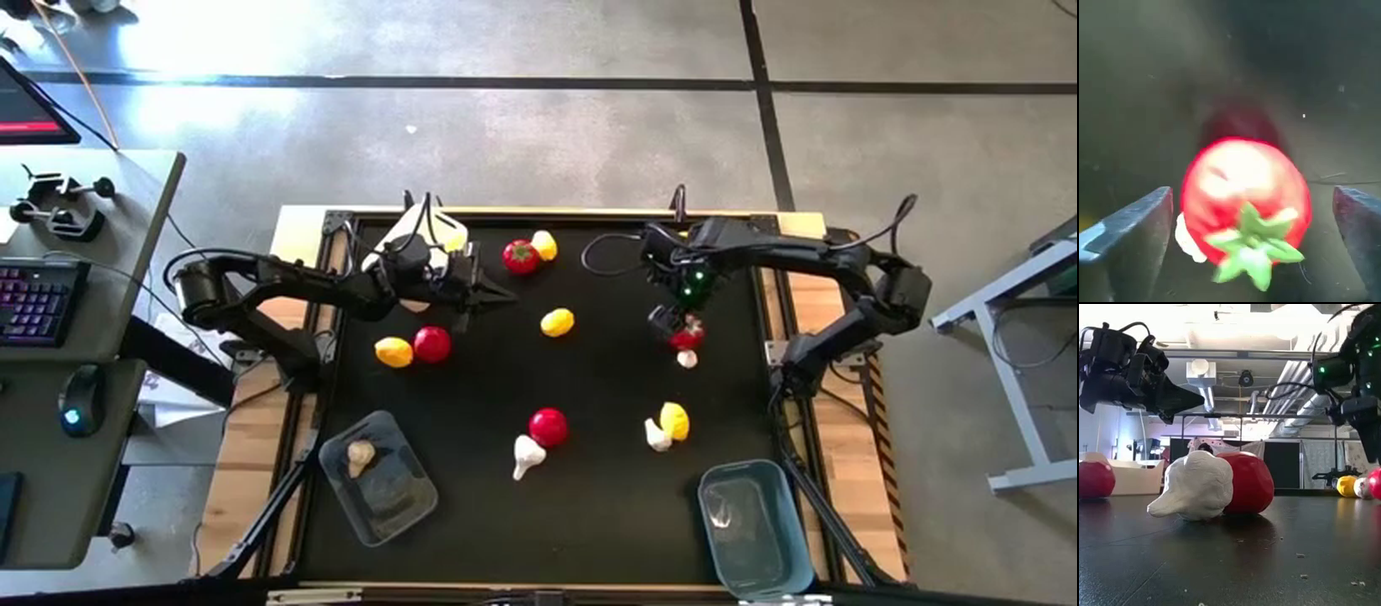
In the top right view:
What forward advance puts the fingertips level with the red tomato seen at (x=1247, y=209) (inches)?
The red tomato seen at (x=1247, y=209) is 0.3 in ahead.
